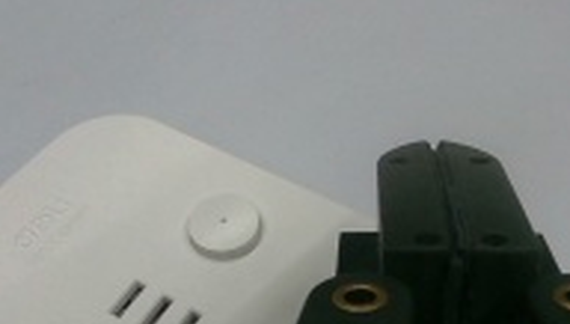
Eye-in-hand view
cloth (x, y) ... Can't see any cloth.
camera-to-surface at [485, 60] distance ... 207 millimetres.
